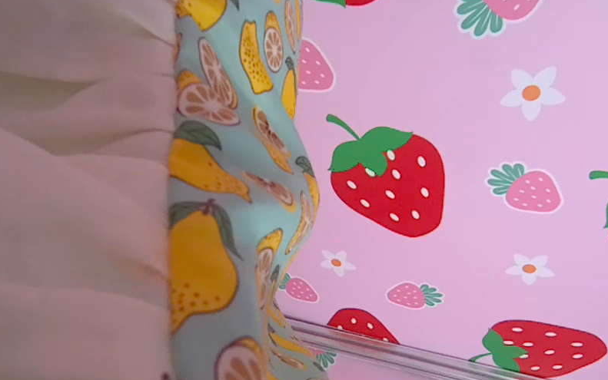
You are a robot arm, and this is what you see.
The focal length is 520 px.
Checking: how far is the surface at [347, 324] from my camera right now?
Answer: 98.4 cm.
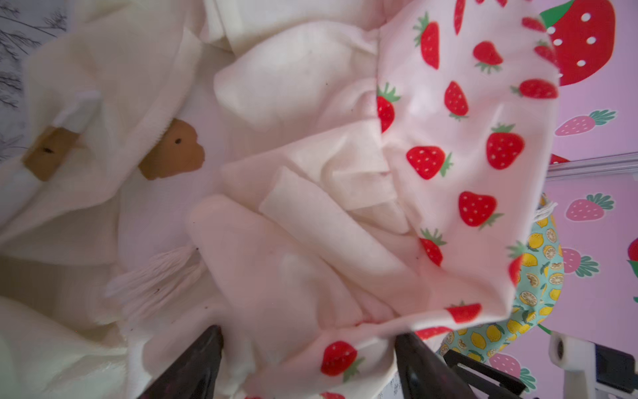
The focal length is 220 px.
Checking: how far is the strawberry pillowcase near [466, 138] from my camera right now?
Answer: 9.9 cm.
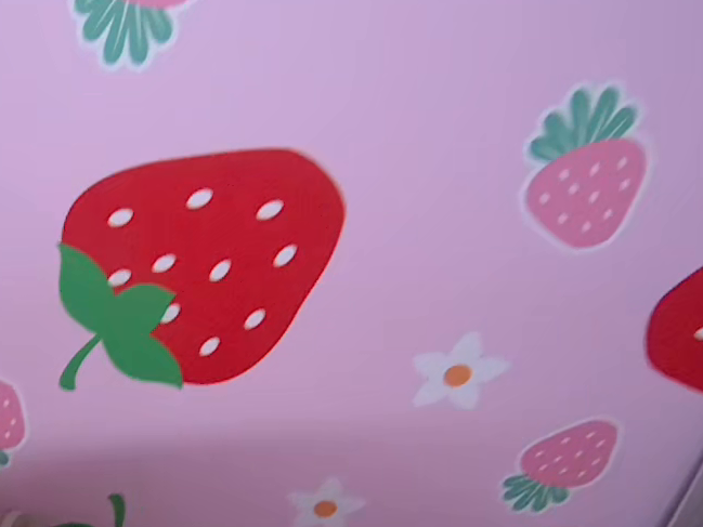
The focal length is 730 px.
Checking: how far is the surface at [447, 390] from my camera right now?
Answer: 56.3 cm.
